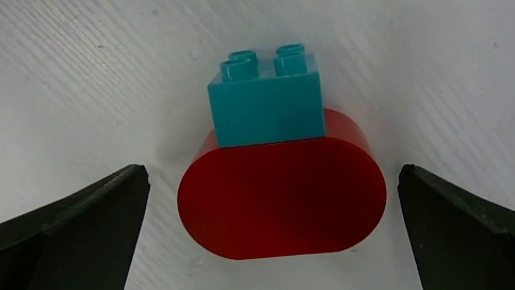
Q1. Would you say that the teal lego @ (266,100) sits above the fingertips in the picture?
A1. Yes.

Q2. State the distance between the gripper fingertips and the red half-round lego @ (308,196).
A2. That's about 28 millimetres.

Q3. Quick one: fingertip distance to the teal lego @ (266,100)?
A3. 41 millimetres in a straight line.

